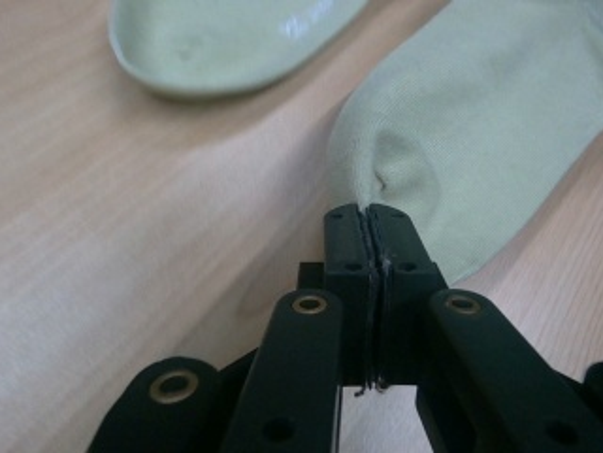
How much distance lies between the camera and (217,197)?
143 millimetres

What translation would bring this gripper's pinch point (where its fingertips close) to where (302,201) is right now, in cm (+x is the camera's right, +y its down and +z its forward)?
(-1.5, -1.7, 3.4)

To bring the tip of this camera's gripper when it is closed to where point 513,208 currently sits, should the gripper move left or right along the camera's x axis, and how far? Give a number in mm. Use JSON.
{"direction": "right", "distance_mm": 55}

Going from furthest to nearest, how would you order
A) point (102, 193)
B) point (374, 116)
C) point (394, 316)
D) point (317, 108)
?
point (317, 108), point (102, 193), point (374, 116), point (394, 316)

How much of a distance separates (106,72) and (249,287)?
0.101 m

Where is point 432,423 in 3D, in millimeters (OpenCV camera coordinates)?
(23, 35, 72)

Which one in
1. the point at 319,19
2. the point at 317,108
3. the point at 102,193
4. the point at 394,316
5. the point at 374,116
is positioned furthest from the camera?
the point at 319,19

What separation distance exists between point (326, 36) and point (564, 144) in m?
0.109

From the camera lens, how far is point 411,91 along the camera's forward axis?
125 millimetres

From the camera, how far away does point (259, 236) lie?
13.9cm

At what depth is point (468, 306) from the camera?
73 millimetres

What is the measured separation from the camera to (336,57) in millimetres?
179

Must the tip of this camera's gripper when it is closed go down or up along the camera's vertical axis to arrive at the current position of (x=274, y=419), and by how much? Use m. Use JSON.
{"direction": "down", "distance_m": 0.016}

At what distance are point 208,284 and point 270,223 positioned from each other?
1.14 inches

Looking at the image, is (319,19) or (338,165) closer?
(338,165)

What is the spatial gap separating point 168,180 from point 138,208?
1.4cm

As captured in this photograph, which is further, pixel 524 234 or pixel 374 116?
pixel 524 234

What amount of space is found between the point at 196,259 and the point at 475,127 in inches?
4.15

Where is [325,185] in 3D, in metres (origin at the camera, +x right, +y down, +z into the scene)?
(0.009, -0.015, 0.151)

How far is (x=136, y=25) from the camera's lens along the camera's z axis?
0.553 ft

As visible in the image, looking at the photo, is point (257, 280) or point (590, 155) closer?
point (257, 280)

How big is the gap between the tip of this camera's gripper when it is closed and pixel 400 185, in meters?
0.027

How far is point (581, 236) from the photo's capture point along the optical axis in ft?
0.515

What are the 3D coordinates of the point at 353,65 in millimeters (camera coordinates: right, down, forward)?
(23, -71, 178)

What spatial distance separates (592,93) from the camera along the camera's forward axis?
15.7 cm

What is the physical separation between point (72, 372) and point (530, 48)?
0.193 m

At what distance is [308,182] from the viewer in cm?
15.1
